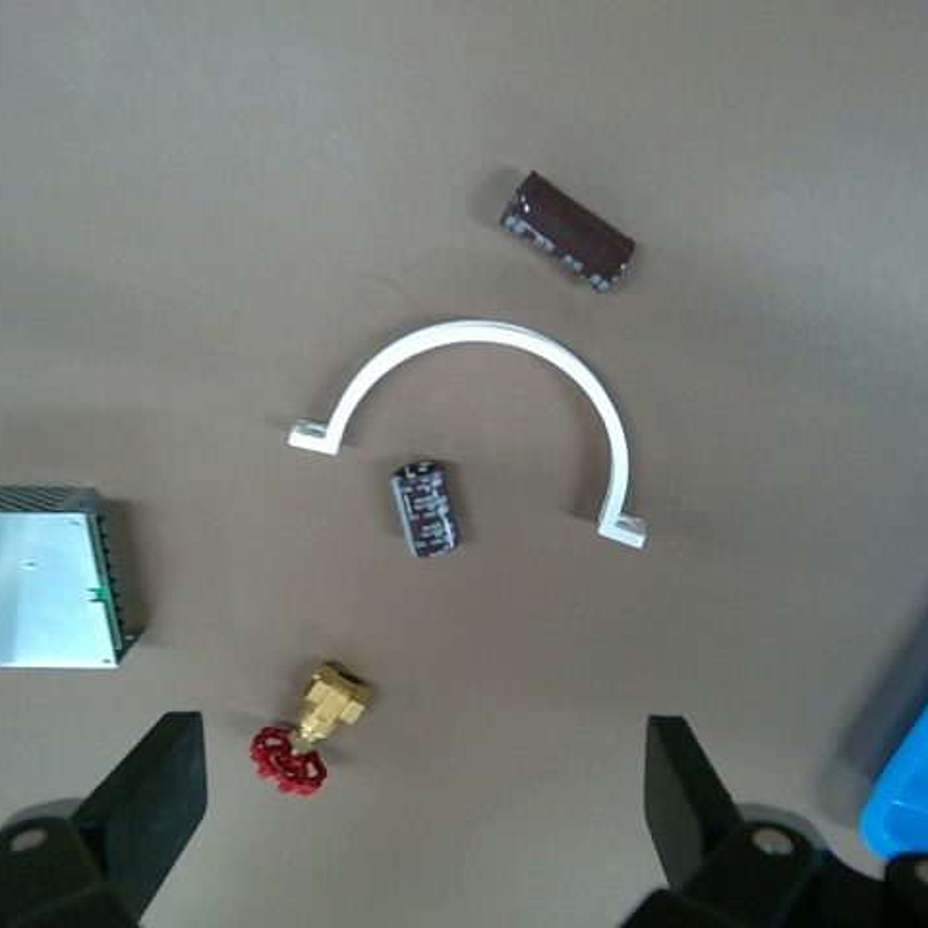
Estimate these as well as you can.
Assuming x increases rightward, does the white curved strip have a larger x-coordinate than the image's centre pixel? No.
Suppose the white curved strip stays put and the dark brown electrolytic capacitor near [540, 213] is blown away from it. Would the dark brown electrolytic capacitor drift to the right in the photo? Yes.
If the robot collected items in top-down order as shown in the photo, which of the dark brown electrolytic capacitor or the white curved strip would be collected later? The white curved strip.
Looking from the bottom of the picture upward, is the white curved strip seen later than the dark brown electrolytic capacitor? No.
